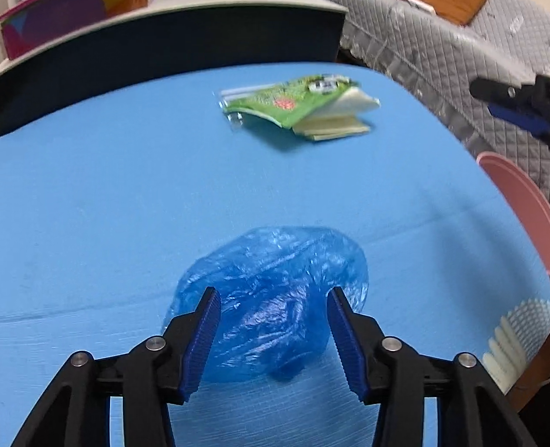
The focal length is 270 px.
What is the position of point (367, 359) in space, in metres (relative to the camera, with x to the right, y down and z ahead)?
(0.028, 0.042, 0.071)

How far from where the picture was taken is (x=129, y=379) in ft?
0.185

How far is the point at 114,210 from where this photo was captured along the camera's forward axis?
0.589ft

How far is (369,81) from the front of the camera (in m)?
0.350

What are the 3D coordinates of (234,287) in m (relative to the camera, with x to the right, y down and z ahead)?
(-0.020, 0.031, 0.127)

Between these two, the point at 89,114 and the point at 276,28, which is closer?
the point at 89,114

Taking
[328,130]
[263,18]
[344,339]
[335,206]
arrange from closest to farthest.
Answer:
[344,339], [335,206], [328,130], [263,18]

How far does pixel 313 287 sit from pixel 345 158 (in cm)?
14.4

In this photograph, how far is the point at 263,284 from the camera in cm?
12.9

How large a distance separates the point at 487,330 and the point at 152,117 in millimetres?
370

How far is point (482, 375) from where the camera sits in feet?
0.175

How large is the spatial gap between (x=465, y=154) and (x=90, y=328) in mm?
425

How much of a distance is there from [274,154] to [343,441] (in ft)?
0.723

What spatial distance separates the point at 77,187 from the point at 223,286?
6.79 inches

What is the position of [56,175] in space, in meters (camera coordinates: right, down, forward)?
(-0.212, -0.047, 0.193)

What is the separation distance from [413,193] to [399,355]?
0.187 metres

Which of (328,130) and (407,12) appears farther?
(407,12)

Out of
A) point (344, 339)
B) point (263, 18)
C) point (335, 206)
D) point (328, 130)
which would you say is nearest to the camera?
point (344, 339)

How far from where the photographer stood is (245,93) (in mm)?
281

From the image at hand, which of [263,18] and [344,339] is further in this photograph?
[263,18]

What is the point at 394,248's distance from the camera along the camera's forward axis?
185 mm

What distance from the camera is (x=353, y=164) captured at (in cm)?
23.2

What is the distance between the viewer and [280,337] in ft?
0.398
